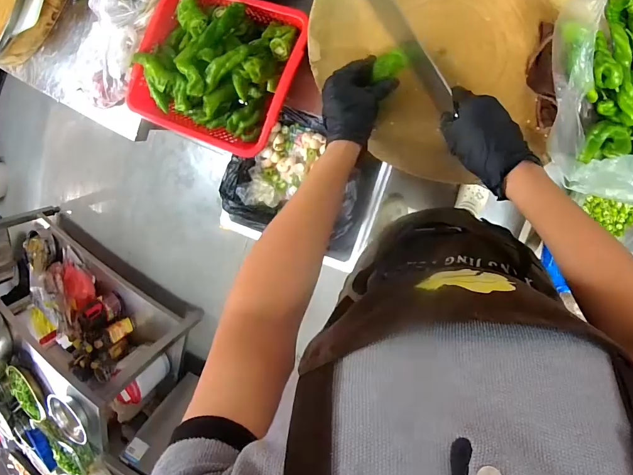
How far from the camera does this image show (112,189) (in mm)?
1709

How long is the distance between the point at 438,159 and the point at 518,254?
6.42 inches

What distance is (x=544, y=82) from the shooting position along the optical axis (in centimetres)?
42.4

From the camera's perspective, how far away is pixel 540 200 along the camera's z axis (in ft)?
1.026

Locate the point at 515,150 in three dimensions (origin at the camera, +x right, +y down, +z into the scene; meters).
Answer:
(0.192, -0.088, 0.338)

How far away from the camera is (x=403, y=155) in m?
0.503

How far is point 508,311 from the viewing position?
8.88 inches

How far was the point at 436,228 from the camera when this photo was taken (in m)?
0.499

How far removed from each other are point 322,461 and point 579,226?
0.294 meters

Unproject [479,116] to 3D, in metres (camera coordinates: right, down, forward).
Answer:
(0.154, -0.121, 0.342)

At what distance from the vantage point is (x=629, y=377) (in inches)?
6.09

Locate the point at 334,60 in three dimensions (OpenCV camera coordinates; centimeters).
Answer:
(1.3, -24.2, 49.6)

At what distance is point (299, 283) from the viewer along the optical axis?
37.2cm

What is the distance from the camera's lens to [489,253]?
427 mm

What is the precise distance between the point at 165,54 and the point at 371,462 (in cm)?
65.1
